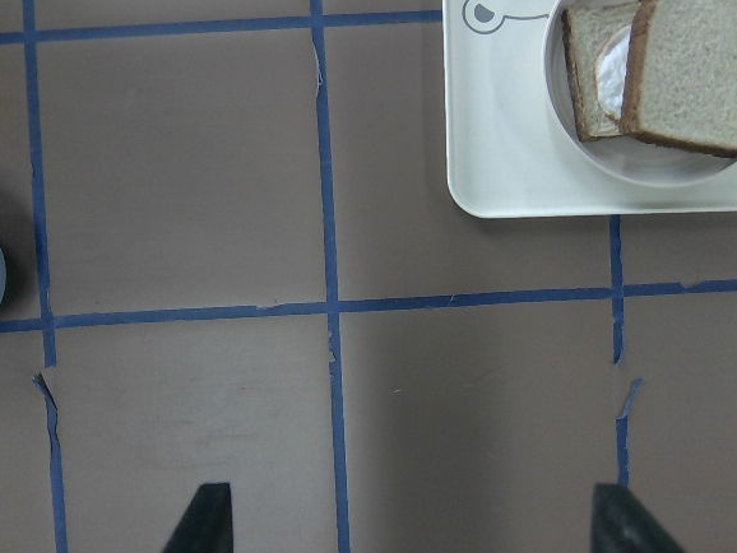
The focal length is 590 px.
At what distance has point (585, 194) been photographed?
19.66 inches

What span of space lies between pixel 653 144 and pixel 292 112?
0.302 m

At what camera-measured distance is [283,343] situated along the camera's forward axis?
1.631 ft

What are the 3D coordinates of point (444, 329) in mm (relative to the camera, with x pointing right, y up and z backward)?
(64, -45, -498)

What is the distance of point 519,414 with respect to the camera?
1.630ft

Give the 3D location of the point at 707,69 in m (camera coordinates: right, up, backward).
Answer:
(0.260, 0.159, -0.458)

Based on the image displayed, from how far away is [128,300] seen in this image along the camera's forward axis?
49.4 cm

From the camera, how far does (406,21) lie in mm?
498

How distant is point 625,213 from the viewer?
1.616ft

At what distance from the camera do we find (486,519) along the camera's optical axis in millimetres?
499

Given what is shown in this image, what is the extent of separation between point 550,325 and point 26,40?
1.635 feet

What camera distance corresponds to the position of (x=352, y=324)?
0.498m

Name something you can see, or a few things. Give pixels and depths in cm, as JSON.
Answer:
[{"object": "bread", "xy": [696, 66], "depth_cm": 45.6}]

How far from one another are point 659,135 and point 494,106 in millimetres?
130

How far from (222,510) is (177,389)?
0.385 metres
